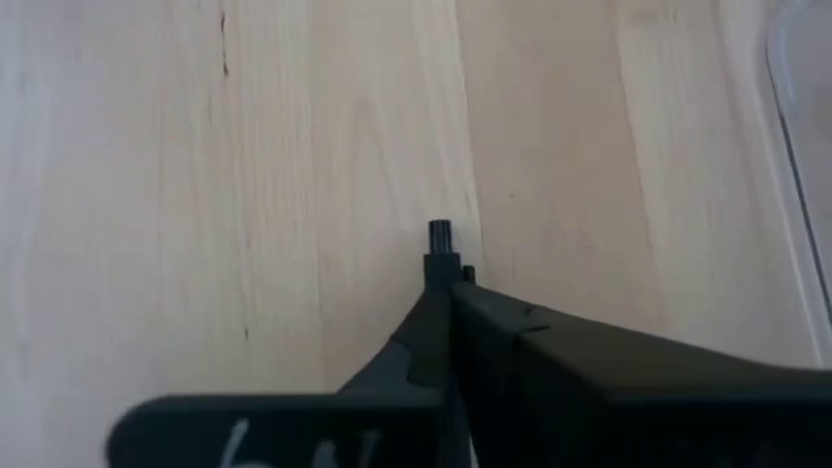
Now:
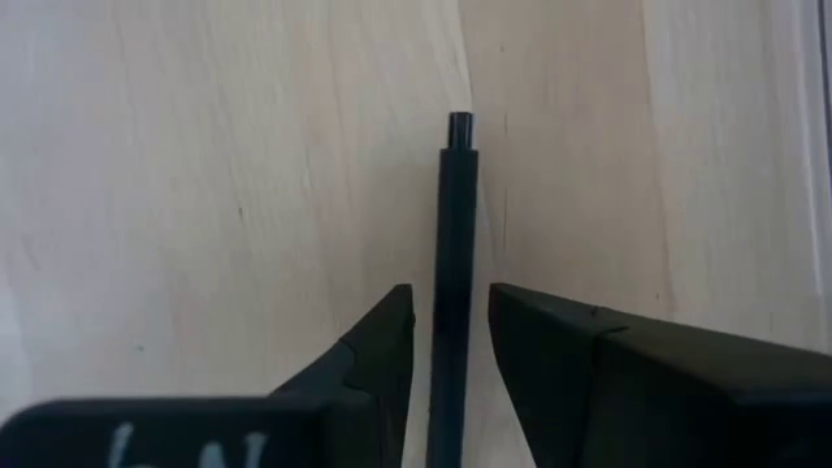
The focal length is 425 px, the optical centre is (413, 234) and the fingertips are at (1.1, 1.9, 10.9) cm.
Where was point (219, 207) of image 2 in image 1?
[222, 302]
